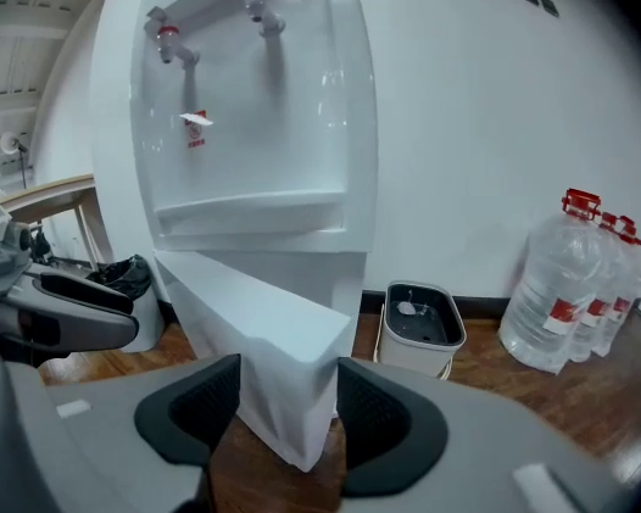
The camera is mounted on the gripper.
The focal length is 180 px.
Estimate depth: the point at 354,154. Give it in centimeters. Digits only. 14.1
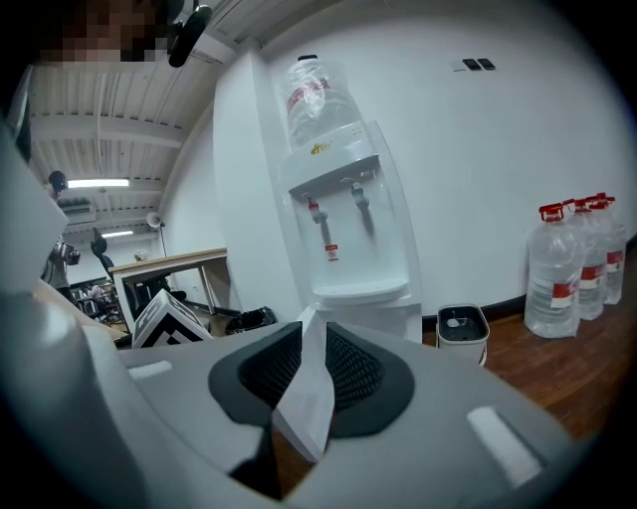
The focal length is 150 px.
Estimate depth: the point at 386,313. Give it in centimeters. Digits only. 32.5
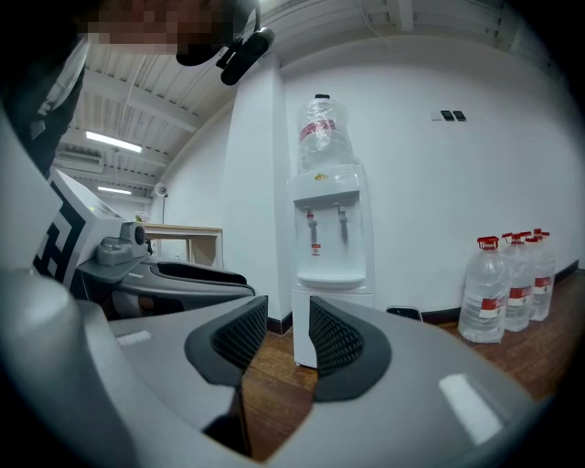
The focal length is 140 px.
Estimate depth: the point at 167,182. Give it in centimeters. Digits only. 267.6
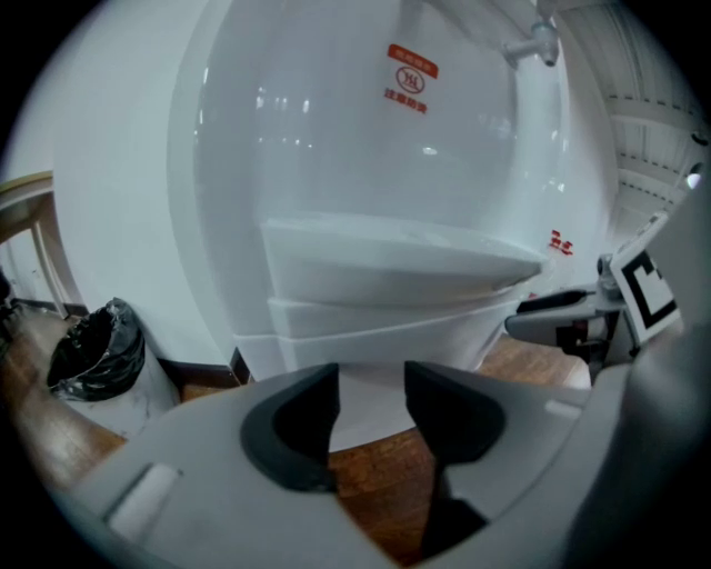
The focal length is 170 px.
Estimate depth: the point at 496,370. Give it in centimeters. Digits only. 45.1
